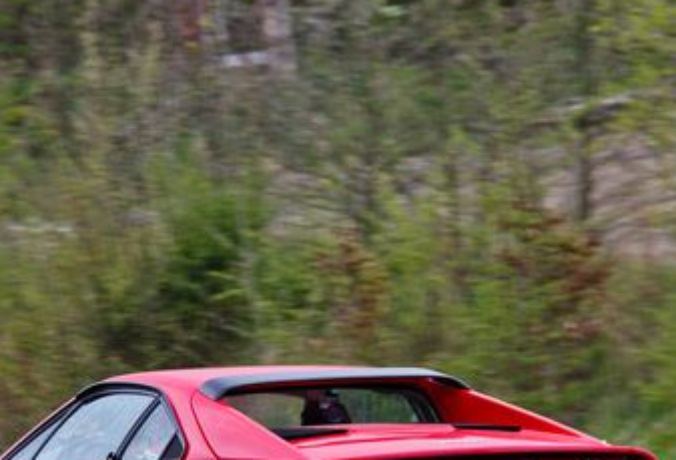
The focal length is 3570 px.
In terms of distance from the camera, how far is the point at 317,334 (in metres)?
33.7

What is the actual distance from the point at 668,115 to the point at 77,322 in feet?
21.6

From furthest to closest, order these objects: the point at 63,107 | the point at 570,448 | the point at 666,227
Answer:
the point at 63,107 → the point at 666,227 → the point at 570,448

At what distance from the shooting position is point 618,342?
1270 inches

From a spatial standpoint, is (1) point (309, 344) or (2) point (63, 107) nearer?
(1) point (309, 344)

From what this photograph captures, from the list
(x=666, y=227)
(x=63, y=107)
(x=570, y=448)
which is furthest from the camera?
(x=63, y=107)

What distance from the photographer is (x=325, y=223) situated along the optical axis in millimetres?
34799

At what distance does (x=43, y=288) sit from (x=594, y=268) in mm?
6022

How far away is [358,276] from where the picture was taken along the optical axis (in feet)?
110

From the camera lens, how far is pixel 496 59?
110ft

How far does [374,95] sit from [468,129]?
184 centimetres

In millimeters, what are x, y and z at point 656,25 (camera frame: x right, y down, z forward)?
(2857, -1832, 32114)

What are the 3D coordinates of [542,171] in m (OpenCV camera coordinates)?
(1.85, -0.52, 32.29)

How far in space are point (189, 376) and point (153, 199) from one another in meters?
20.6

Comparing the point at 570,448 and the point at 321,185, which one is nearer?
the point at 570,448

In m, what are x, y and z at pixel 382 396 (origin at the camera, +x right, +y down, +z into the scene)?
(0.19, 0.73, 15.74)

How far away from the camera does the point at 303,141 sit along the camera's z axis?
35844 millimetres

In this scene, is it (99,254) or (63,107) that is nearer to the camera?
(99,254)

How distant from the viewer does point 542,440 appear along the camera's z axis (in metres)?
14.0

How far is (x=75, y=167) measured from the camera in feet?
118

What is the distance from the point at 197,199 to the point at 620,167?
170 inches

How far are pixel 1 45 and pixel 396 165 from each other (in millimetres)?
11371

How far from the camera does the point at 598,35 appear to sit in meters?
35.1
